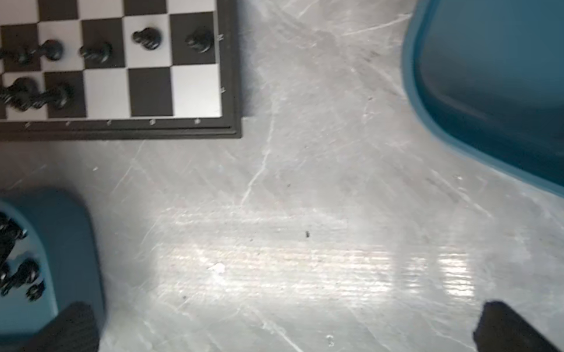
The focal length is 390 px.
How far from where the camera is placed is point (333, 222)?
0.311 metres

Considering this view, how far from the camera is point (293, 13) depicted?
0.276 meters

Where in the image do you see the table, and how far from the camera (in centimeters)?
[344,244], 31.3 centimeters

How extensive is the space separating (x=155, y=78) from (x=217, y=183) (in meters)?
0.090

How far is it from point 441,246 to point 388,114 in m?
0.098

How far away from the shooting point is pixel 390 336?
12.80 inches

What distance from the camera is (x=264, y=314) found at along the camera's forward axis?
0.340m

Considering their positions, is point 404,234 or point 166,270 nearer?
point 404,234

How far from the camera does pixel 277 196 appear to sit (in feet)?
1.028

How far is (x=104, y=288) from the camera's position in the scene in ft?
1.182

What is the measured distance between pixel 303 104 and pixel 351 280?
0.131m

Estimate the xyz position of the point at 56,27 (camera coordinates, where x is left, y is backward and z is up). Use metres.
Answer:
(0.173, -0.288, 0.106)

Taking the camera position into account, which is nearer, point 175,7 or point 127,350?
point 175,7

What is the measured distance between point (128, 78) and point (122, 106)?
0.068 feet

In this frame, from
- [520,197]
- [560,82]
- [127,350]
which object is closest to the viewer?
[560,82]

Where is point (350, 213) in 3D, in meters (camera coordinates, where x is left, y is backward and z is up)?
(-0.052, -0.307, -0.025)

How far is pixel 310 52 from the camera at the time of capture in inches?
11.06

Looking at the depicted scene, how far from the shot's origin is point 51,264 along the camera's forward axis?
288 mm
